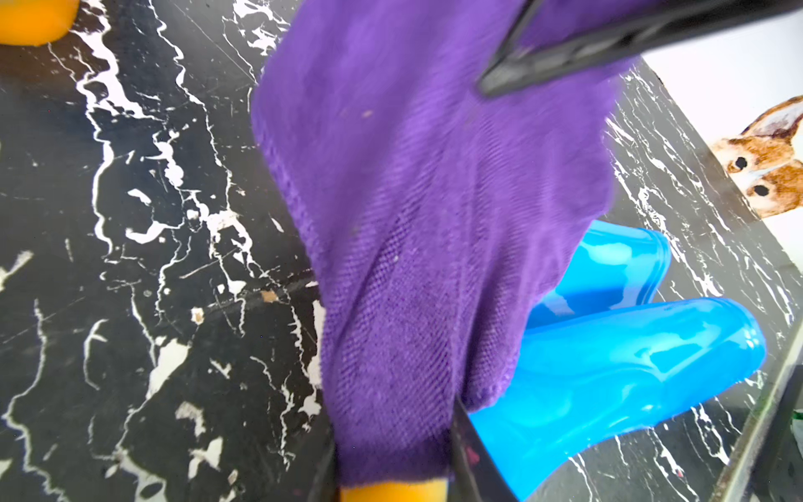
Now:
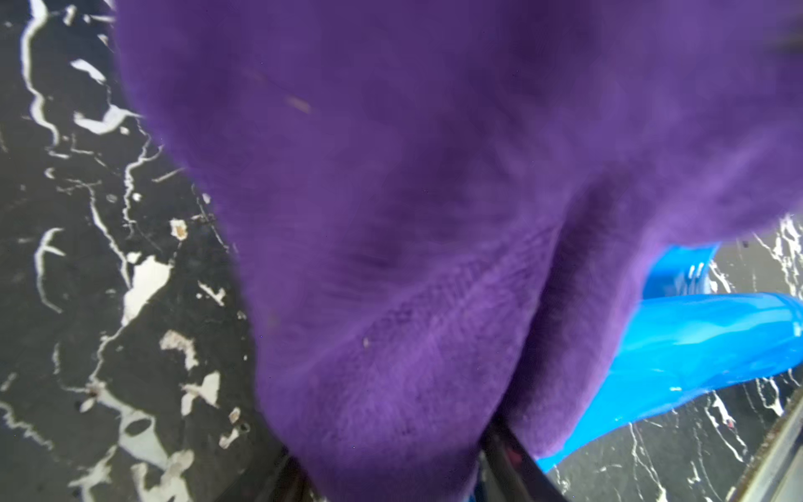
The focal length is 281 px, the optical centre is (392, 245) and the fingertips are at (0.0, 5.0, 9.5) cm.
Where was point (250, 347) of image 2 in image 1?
[250, 413]
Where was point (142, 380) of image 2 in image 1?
[158, 447]
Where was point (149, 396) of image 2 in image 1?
[163, 462]
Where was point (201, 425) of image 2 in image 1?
[204, 487]
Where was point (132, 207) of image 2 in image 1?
[163, 299]
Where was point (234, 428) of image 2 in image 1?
[232, 489]
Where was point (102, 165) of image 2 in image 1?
[143, 268]
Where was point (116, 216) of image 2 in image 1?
[150, 308]
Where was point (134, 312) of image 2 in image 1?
[156, 387]
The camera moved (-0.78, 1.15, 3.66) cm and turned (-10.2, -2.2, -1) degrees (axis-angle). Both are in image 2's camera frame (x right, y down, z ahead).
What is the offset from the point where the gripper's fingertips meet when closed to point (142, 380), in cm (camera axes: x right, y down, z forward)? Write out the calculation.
In image 1: (158, 447)
Lens distortion: small
With the camera's turn undone = (158, 447) rotated by (10.2, 2.2, 1) degrees = (194, 371)
Parallax in x = 194 − 142 = 52 px
Pixels from centre = 194 − 392 = -198 px
Depth = (focal length × move right − pixels from centre × move ahead) / parallax = (281 × (-0.78) − (-198) × 3.66) / 52 = (-219.18 − (-724.68)) / 52 = 505.5 / 52 = 9.7 cm
Right of the camera ≈ -8.7 cm
Down from the camera ≈ 4.4 cm
Offset = (right, down, depth) − fingertips = (-8.7, 4.4, 9.7) − (0.0, 5.0, 9.5) = (-8.7, -0.6, 0.2) cm
If I closed now, would that point be between the fingertips? no
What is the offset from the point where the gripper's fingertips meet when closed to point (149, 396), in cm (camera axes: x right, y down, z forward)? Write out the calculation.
In image 1: (163, 462)
Lens distortion: small
With the camera's turn undone = (163, 462) rotated by (10.2, 2.2, 1) degrees = (200, 383)
Parallax in x = 200 − 149 = 51 px
Pixels from centre = 200 − 392 = -192 px
Depth = (focal length × move right − pixels from centre × move ahead) / parallax = (281 × (-0.78) − (-192) × 3.66) / 51 = (-219.18 − (-702.72)) / 51 = 483.54 / 51 = 9.5 cm
Right of the camera ≈ -8.2 cm
Down from the camera ≈ 4.8 cm
Offset = (right, down, depth) − fingertips = (-8.2, 4.8, 9.5) − (0.0, 5.0, 9.5) = (-8.2, -0.2, 0.0) cm
If I closed now, would that point be between the fingertips? no
